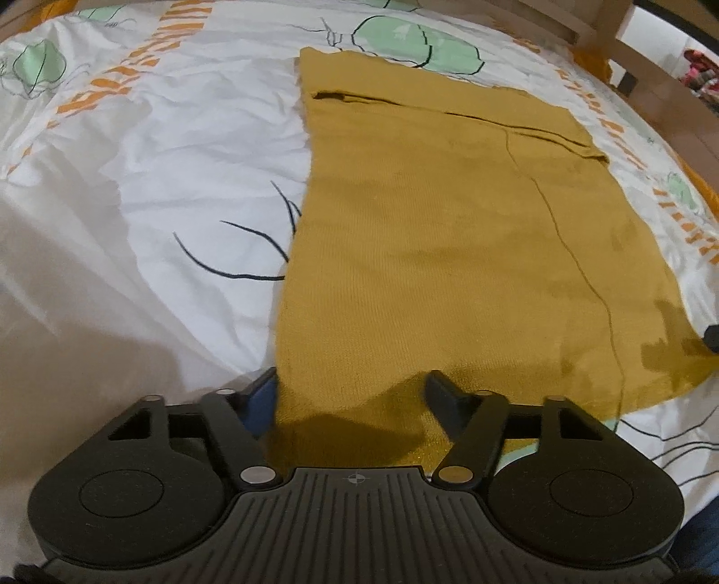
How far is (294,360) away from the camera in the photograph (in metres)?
0.141

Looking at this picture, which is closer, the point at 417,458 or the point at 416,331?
the point at 417,458

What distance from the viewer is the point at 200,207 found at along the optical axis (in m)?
0.180

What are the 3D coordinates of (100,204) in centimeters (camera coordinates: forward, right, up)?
(15.6, -15.6, 6.0)

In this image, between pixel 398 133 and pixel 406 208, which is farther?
pixel 398 133

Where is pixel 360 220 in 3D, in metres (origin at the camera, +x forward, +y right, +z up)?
(0.185, 0.003, 0.045)

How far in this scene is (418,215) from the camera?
202 mm

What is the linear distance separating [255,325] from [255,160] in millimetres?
121

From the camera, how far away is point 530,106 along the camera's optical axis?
1.200ft

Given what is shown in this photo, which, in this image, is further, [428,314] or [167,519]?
[428,314]

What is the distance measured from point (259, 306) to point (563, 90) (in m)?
0.723

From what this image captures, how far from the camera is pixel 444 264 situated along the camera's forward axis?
0.185 meters

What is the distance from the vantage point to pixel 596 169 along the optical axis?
1.052 ft

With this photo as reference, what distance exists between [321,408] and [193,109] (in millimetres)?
271

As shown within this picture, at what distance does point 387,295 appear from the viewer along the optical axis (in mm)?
166

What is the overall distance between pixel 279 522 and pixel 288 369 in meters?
0.092

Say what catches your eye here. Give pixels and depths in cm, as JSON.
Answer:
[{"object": "printed bedsheet", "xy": [148, 180], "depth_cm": 18.4}]

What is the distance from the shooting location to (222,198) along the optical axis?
186 millimetres
